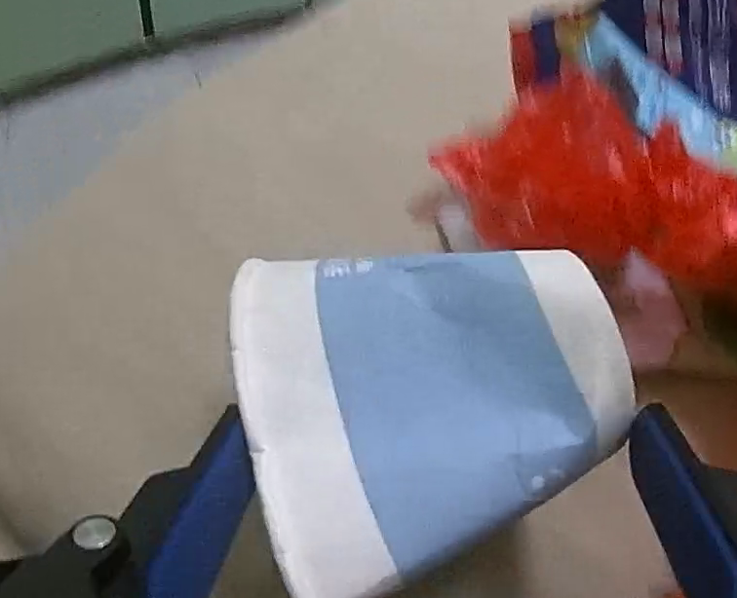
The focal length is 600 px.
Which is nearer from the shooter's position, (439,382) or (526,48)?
(439,382)

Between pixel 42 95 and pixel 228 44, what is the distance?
1.726ft

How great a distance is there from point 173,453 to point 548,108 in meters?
0.16

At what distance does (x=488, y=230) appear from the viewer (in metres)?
0.19

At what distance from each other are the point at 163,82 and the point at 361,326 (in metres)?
1.43

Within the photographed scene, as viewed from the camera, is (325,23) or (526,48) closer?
(526,48)

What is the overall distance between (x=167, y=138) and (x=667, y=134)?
0.770 feet

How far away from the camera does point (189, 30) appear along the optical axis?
1418 mm

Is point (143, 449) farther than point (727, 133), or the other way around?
point (727, 133)

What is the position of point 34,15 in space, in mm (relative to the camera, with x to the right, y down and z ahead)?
(-837, -660, 1173)

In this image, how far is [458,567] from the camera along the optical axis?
152 mm

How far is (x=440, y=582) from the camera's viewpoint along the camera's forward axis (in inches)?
5.88

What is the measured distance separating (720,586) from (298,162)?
0.24 meters

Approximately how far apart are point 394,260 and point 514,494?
0.05 metres

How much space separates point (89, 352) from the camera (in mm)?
201

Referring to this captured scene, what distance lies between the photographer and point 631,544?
152mm

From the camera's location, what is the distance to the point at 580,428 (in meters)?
0.10

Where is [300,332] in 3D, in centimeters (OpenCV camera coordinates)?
(-1.3, 0.7, 11.6)

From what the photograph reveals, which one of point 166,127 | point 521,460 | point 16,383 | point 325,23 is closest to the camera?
point 521,460

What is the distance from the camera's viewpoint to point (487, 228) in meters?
0.19

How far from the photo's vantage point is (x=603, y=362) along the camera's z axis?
0.353ft

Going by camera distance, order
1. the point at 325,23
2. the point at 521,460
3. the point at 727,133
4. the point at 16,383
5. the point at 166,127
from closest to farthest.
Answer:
1. the point at 521,460
2. the point at 16,383
3. the point at 727,133
4. the point at 166,127
5. the point at 325,23

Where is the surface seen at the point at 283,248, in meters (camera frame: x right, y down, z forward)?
(-0.034, -0.019, 0.234)
